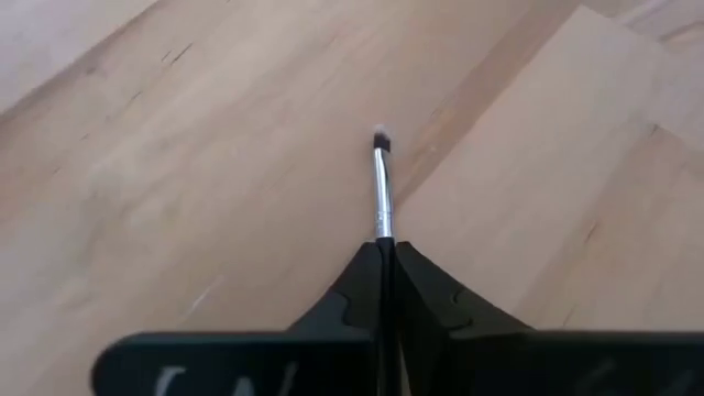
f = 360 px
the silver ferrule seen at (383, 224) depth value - 94 millimeters
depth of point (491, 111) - 101 millimeters
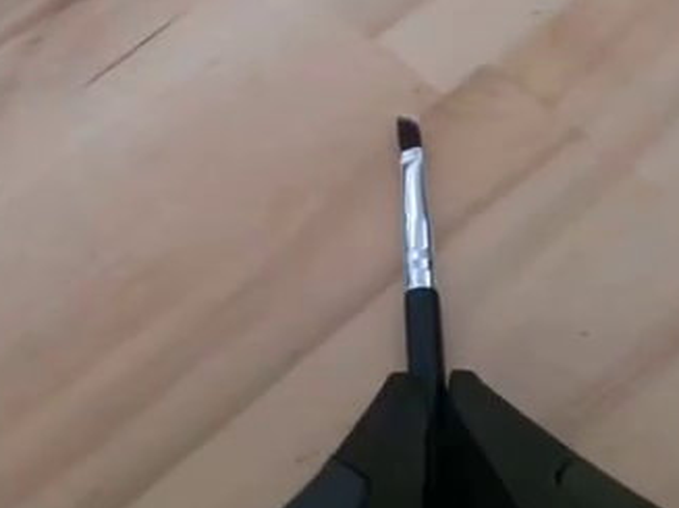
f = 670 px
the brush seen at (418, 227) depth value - 100 millimeters
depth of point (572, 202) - 97 millimeters
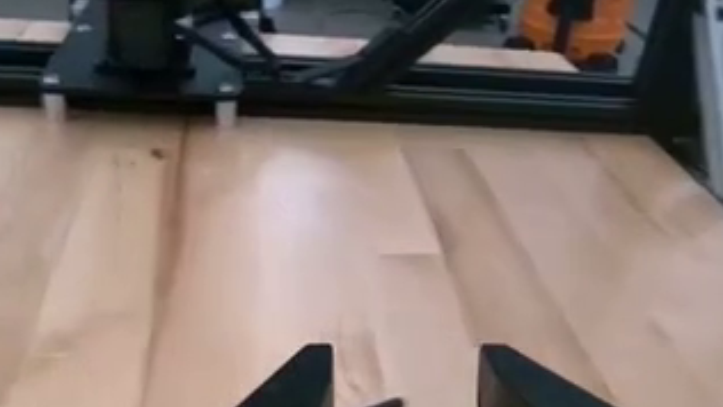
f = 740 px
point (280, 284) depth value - 342 millimeters
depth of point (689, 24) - 517 millimeters
